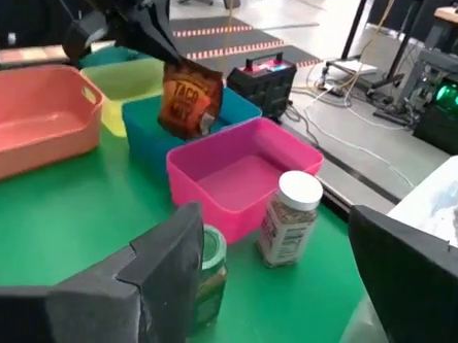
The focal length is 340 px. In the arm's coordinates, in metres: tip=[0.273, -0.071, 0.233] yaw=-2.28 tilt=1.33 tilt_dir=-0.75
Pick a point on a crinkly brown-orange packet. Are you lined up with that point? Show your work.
Crinkly brown-orange packet: at (189, 100)
Going straight down, the gripper lands: below the image
Offset right in the image: about -0.072 m
Offset up in the image: about 0.323 m
Image right, in the arm's axes = (cos(yaw), sin(yaw)) = (cos(-2.28), sin(-2.28)) = (-0.651, -0.759)
Image up, in the arm's axes = (-sin(yaw), cos(yaw)) = (0.759, -0.651)
Move = offset right * image right + offset up * image up = -0.072 * (-0.651, -0.759) + 0.323 * (0.759, -0.651) = (0.292, -0.156) m
Goal = tip + move = (0.273, -0.071) + (0.292, -0.156) = (0.565, -0.227) m
Distance to move = sqrt(0.292^2 + (-0.156)^2) = 0.331 m
Lined up (within 0.02 m)? 0.331 >= 0.02, so no
